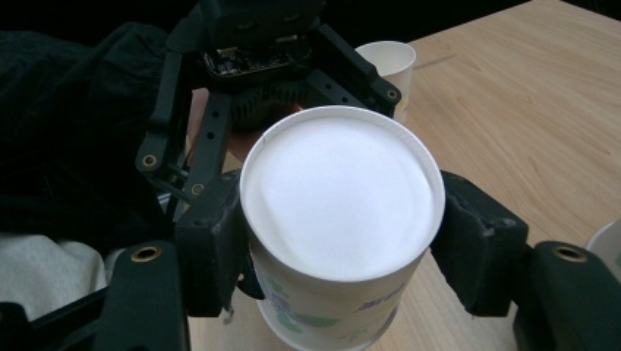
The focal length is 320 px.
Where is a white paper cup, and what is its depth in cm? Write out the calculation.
Position in the image: (341, 187)
Endpoints: (251, 243), (443, 210)
Apparent size = sqrt((443 - 251)^2 + (243 - 210)^2) = 195 px
Physical size: about 4.9 cm
Distance = focal length * physical size / apparent size = 320 * 4.9 / 195 = 8.0 cm
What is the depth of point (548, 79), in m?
0.37
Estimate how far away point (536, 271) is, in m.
0.06
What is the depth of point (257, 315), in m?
0.26
